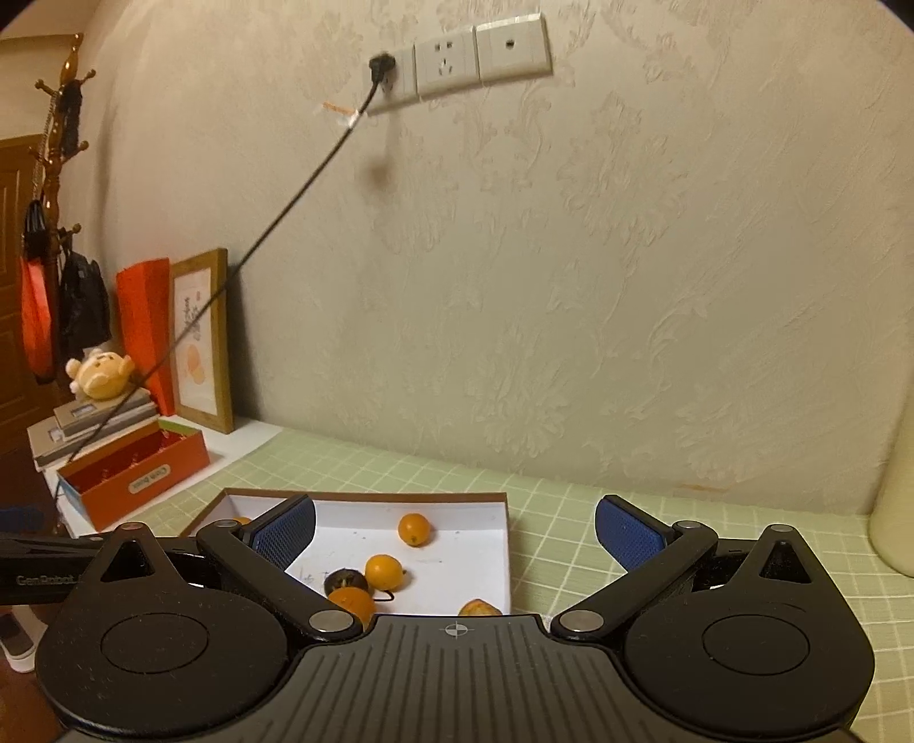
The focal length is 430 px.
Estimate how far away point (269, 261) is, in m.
0.655
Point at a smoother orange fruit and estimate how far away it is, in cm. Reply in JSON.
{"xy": [353, 599], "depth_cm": 29.2}
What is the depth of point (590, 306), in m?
0.447
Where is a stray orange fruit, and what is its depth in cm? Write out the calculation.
Location: (414, 530)
Edge pixels: (402, 517), (426, 541)
Size in pixels = sqrt((426 - 402)^2 + (541 - 517)^2) = 34 px
Real size ≈ 3.4 cm
Depth = focal length * real size / size in pixels = 430 * 3.4 / 34 = 43.0 cm
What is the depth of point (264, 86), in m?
0.548
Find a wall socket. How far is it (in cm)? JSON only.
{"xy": [445, 60], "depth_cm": 41.2}
